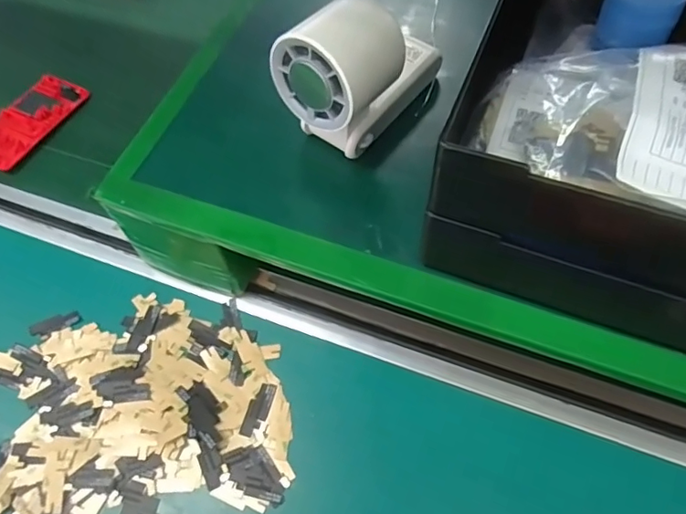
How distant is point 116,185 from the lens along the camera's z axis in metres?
0.36

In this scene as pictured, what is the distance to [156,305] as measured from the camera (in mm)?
435

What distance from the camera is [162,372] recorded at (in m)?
0.40

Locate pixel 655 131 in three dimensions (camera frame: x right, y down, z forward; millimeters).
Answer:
(140, -57, 247)

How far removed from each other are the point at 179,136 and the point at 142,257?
0.11 meters

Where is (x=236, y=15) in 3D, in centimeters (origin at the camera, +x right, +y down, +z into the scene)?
(-8.8, -19.9, 43.7)

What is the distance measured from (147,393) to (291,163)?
0.654ft

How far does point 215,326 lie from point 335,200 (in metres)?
0.14

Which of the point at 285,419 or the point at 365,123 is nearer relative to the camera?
the point at 365,123

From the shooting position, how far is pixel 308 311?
43.1 cm

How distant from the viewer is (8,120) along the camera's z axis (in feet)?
1.71

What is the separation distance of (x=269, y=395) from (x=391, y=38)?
258 mm

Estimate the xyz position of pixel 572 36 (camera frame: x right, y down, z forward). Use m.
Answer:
(0.131, -0.127, 0.312)

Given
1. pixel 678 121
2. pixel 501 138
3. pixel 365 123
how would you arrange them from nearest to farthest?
pixel 678 121
pixel 501 138
pixel 365 123

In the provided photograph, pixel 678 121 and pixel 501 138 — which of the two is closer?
pixel 678 121

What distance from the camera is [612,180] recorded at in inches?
9.40

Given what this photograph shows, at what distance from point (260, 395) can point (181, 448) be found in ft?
0.21

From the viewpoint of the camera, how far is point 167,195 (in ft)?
1.17

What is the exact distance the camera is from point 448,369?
407 mm

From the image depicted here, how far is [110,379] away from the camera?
398 millimetres

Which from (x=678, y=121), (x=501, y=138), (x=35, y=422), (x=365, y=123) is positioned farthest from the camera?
(x=35, y=422)

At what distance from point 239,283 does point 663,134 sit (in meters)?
0.30
